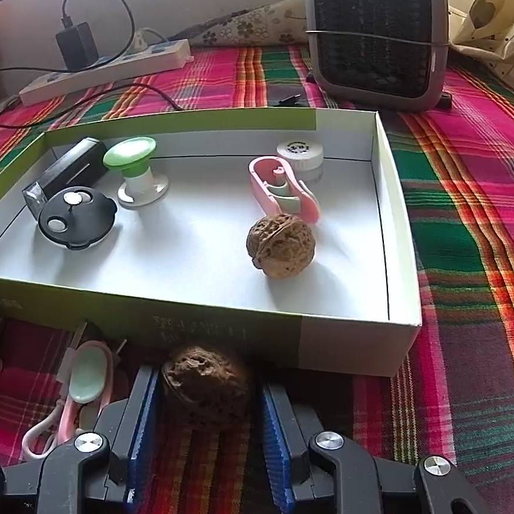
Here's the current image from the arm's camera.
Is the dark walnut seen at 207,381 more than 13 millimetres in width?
Yes.
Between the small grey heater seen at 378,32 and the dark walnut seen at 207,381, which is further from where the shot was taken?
The small grey heater.
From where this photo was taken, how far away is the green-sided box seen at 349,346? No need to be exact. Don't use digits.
One hundred ten millimetres.
